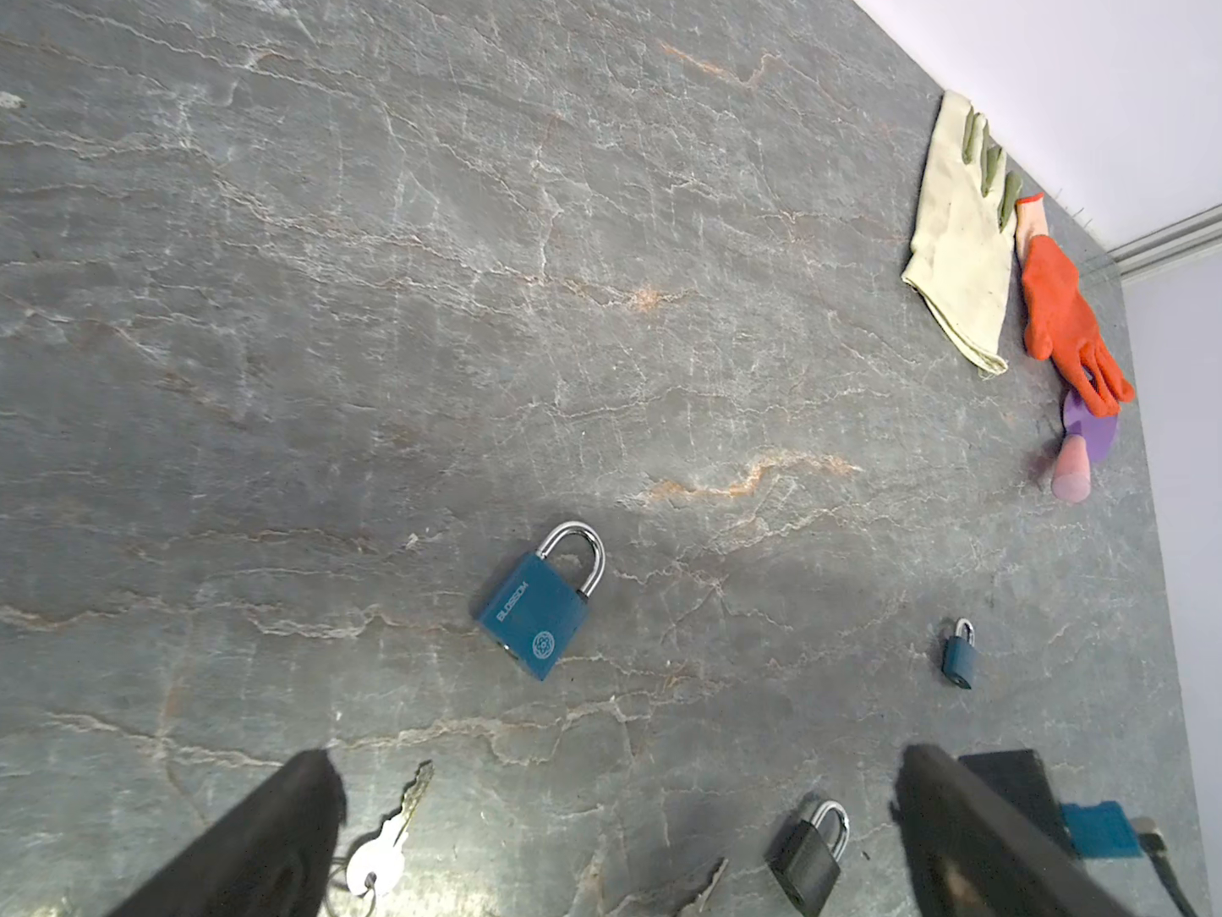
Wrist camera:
If the cream glove seen at <959, 268> and the key seen at <378, 857> were lined up directly in front of the lens without changing how far each is from it, which would be at least partly hidden, the key seen at <378, 857> or the cream glove seen at <959, 268>?
Answer:
the cream glove
Would pushing the padlock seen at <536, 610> to the right, as seen from the camera, move it toward the cream glove seen at <959, 268>?
Answer:
yes
A sideways reach starts at the padlock and ends at the cream glove seen at <959, 268>. Which image direction is that, left or right?
Answer:
right
If a printed copy of the photo were rotated by 180 degrees twice, where would the key seen at <378, 857> be, left or right?
Answer:
left
Starting a slow upward pan at the bottom of the picture, which would a viewer see before the other: the padlock or the key seen at <378, 857>?
Answer:
the key
Flicking between left and right images of a stereo camera here, which would appear to jump less: the padlock or the cream glove seen at <959, 268>?
Answer:
the cream glove
